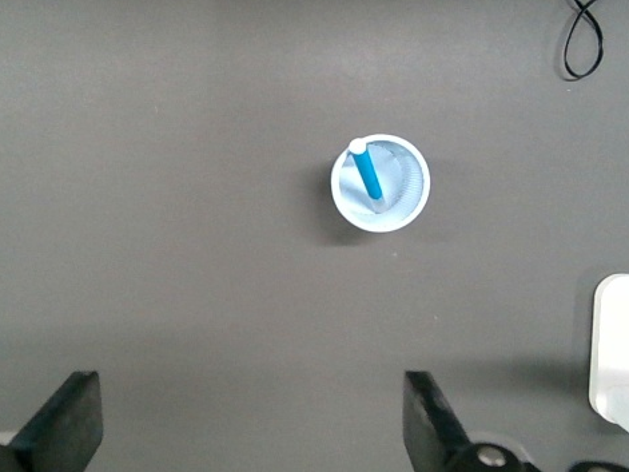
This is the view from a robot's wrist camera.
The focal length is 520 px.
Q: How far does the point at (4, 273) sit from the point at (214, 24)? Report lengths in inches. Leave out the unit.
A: 14.5
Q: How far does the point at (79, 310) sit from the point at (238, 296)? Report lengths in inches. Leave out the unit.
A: 7.2
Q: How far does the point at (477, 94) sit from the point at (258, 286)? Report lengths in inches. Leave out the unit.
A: 12.6
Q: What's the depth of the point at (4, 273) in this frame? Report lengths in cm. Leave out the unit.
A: 56.7
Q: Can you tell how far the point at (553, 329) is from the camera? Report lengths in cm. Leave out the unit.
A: 61.0
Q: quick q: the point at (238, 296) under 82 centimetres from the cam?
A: yes
